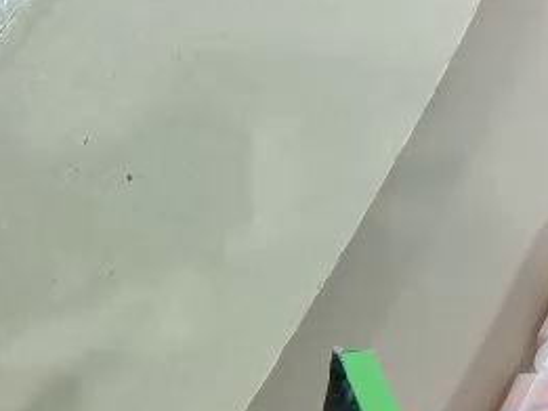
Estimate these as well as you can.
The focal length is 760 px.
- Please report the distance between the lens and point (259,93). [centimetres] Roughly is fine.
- ~19 centimetres
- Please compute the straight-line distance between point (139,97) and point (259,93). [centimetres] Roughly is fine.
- ~4 centimetres
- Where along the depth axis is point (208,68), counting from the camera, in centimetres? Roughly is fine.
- ~18 centimetres
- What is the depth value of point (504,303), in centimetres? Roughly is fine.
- ~30 centimetres
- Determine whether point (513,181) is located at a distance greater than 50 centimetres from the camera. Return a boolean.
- false
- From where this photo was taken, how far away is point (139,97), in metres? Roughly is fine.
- ~0.17 metres
